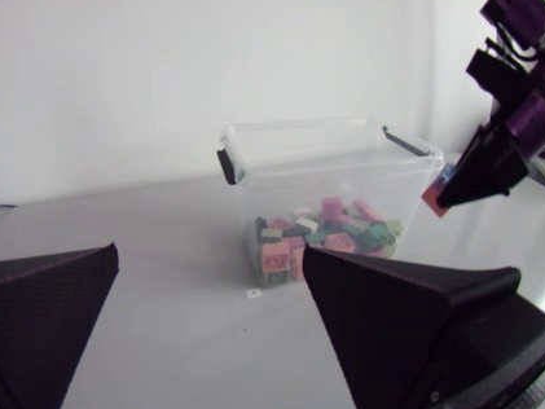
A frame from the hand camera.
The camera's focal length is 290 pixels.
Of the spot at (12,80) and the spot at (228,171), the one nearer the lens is the spot at (228,171).
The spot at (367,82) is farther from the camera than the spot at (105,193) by 166 millimeters.
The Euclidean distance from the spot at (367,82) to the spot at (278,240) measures 627 millimeters.
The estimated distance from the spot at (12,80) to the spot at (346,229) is 694 millimeters.
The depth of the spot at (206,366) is 278 millimeters.
